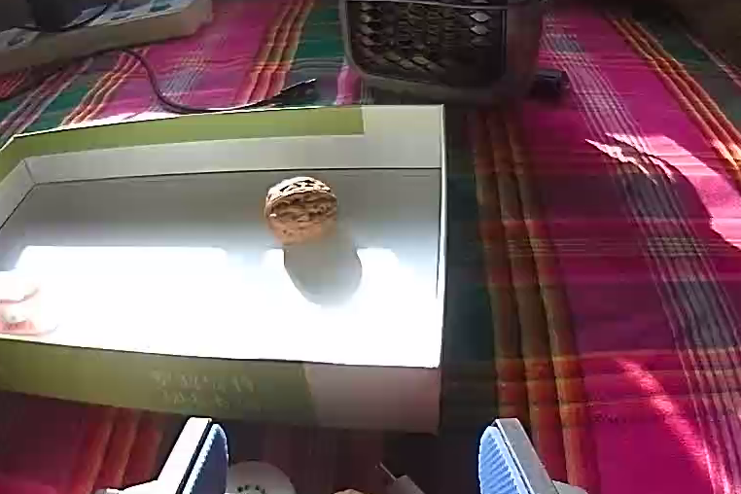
From the middle of the image, which direction, right or left, should a sideways sweep go so that it meets the pink clip on its way to the border?

left

To place a cup beside the pink clip on the side away from the walnut, should it go right or left of the pink clip in the image?

left

Which item needs only a narrow doorway for the arm to carry it through, the walnut or the shallow green-sided box at pixel (x=120, y=374)?

the walnut

